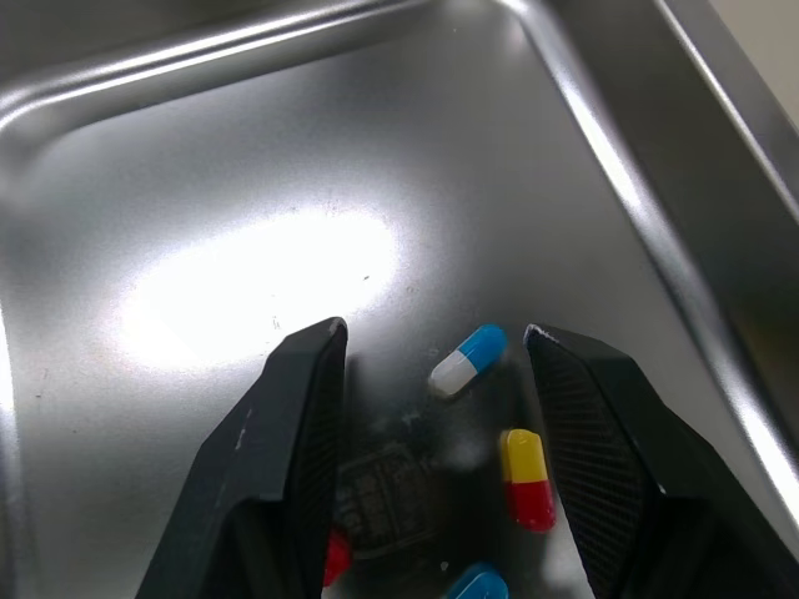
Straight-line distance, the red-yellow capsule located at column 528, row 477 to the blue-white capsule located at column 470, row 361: 2.8 cm.
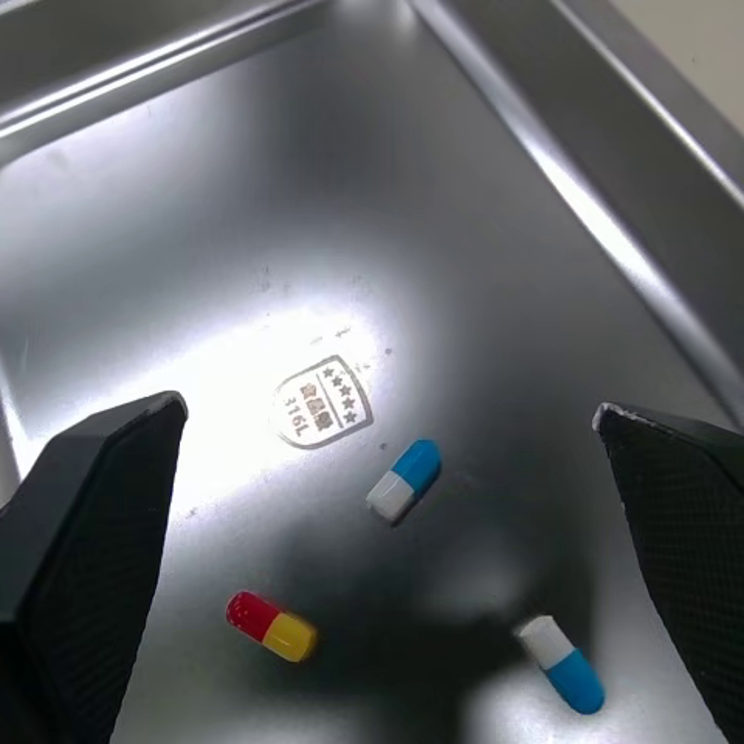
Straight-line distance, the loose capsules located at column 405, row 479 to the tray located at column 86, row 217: 12.0 cm.
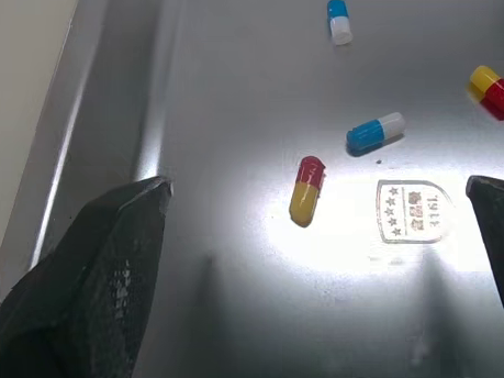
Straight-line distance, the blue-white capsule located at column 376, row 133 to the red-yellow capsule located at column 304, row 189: 2.8 cm.
